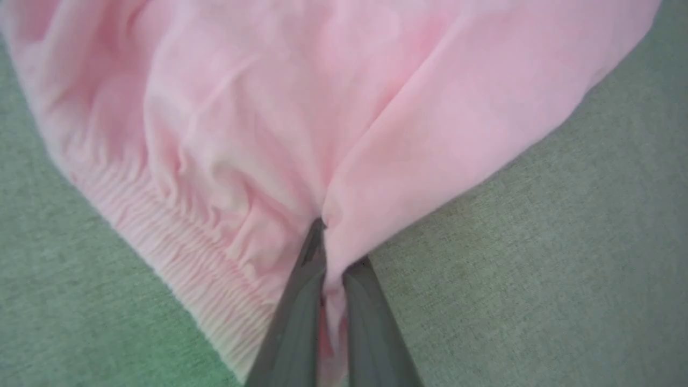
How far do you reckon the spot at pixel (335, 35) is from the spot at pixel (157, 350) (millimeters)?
Approx. 125 millimeters
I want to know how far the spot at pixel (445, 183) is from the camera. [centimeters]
Approx. 10.4 centimeters
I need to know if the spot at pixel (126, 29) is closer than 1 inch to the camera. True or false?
False
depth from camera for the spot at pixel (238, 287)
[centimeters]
Approx. 8.5 centimeters
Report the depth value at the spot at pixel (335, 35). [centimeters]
Approx. 10.2 centimeters
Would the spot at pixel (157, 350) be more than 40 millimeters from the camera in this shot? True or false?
True
